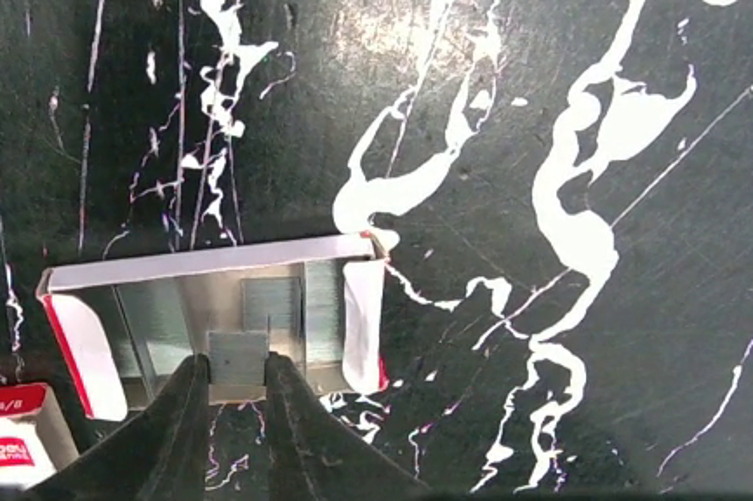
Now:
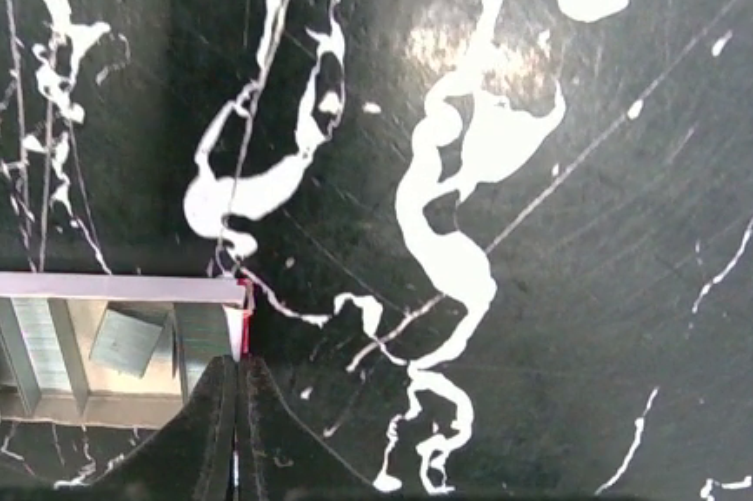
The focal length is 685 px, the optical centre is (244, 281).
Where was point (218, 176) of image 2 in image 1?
[368, 178]
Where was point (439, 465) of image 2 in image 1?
[549, 429]
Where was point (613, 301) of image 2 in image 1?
[722, 260]
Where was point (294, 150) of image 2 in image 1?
[443, 147]
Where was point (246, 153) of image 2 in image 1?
[397, 154]
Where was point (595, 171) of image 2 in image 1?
[717, 142]
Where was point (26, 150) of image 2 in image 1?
[183, 168]
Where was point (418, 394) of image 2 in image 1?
[536, 364]
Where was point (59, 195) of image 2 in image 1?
[212, 209]
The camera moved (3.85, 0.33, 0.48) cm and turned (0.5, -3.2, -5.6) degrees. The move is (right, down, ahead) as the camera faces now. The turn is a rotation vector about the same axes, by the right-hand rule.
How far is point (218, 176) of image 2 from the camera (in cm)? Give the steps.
In image 1: (368, 178)
Lens distortion: small
Without the rotation = (368, 178) rotated by (-0.5, 3.2, 5.6) degrees = (417, 197)
Shift in x = 417 - 218 = 199 px
Pixels from centre = 417 - 244 = 173 px
Depth = (focal length * move right - pixels from centre * move ahead) / shift = (685 * 3.85 - 173 * 0.48) / 199 = (2637.25 - 83.04) / 199 = 2554.21 / 199 = 12.8 cm
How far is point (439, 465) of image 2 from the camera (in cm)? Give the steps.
In image 1: (549, 429)
Lens distortion: small
Without the rotation = (549, 429) rotated by (-0.5, 3.2, 5.6) degrees = (580, 471)
Shift in x = 580 - 439 = 141 px
Pixels from centre = 580 - 244 = 336 px
Depth = (focal length * move right - pixels from centre * move ahead) / shift = (685 * 3.85 - 336 * 0.48) / 141 = (2637.25 - 161.28) / 141 = 2475.97 / 141 = 17.6 cm
